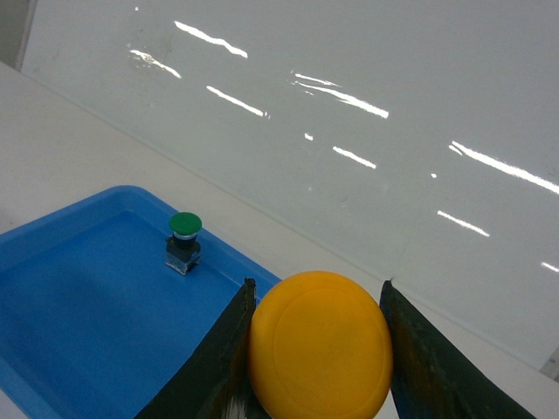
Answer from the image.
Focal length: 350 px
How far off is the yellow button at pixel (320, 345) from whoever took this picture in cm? 8.0 cm
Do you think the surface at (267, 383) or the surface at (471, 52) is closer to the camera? The surface at (267, 383)
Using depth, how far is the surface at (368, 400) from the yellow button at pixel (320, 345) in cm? 1.5 cm
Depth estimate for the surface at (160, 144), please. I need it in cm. 67.0 cm
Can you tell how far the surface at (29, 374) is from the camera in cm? 31.6 cm
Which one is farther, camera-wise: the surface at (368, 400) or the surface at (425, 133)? The surface at (425, 133)
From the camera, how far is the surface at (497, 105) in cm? 46.8 cm
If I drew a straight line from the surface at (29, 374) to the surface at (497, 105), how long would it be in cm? 61.3 cm
